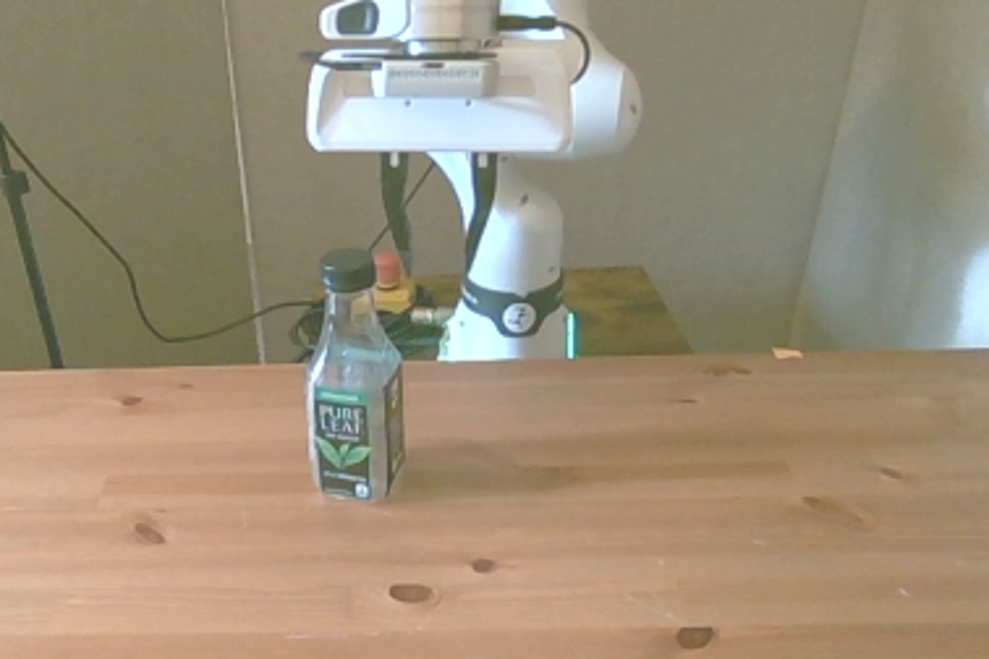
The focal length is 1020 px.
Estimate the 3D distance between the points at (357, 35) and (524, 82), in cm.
12.5
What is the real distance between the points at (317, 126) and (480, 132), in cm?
12.1
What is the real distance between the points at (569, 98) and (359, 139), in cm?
15.6
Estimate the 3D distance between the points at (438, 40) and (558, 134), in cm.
11.0
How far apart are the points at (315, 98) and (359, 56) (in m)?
0.04
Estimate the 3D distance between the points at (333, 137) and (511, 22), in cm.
15.2
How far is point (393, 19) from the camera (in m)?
0.72
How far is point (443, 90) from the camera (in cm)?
75.1
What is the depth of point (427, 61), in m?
0.73
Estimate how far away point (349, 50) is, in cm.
73.9
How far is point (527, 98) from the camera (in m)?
0.74
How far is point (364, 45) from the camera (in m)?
0.73
